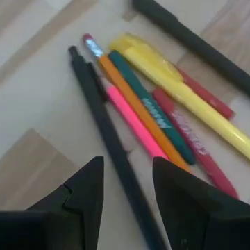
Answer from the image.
Q1. How big is the sideways gap from the hand to the black pen at pixel x=107, y=132, and which way in mm? Answer in JSON. Use signs: + is right.
A1. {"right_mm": -11}

Q2. Give the along-axis distance from the fingertip plane to the black pen at pixel x=107, y=132. I need it in mm. Answer in JSON.
A2. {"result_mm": 31}

Q3. In the tool frame, where vertically is the black pen at pixel x=107, y=132 compared with the gripper's line of pointing in mm? Answer in JSON. Positive means down.
A3. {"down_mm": -5}

